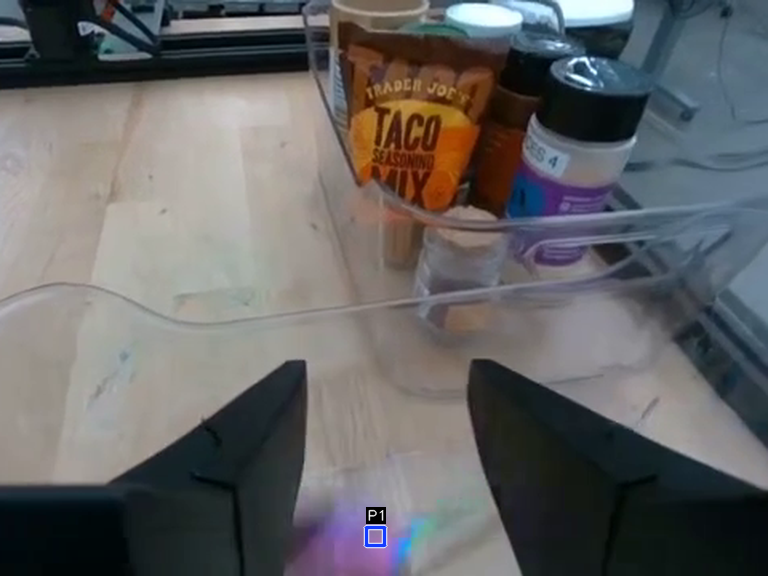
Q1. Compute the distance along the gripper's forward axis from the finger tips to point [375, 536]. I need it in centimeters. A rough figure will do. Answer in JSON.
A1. {"result_cm": 5}

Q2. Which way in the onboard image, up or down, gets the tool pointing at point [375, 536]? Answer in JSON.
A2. {"result": "down"}

